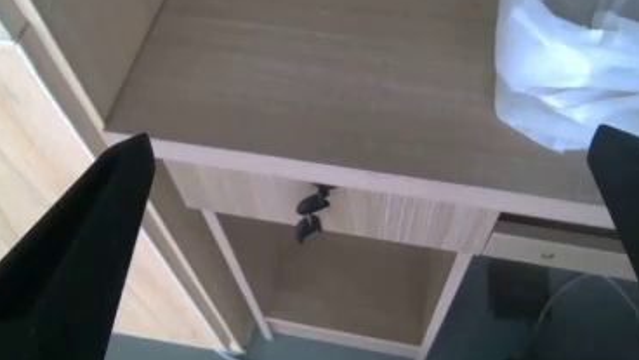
How far is the spot at <316, 279> from the drawer handle seen at <311, 207>? A rough figure will do. Answer in a sentence.
The real-world distance between the spot at <316, 279> and the drawer handle seen at <311, 207> is approximately 552 mm.
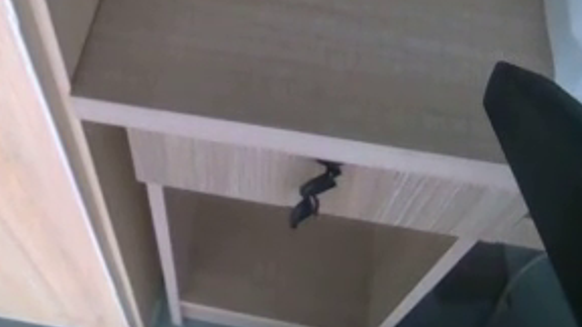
How far is the spot at <578, 69> from the spot at <479, 61>? A rough figure will do. Answer in a sentence.
The real-world distance between the spot at <578, 69> and the spot at <479, 61> is approximately 59 mm.
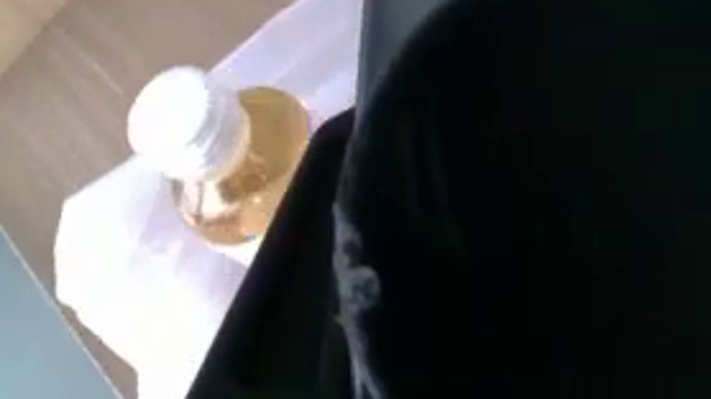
How far is the pack seen at <136, 290> from the bottle seen at <218, 147>? A rough figure will do. Answer in a sentence.
The real-world distance between the pack seen at <136, 290> and the bottle seen at <218, 147> is approximately 120 mm.
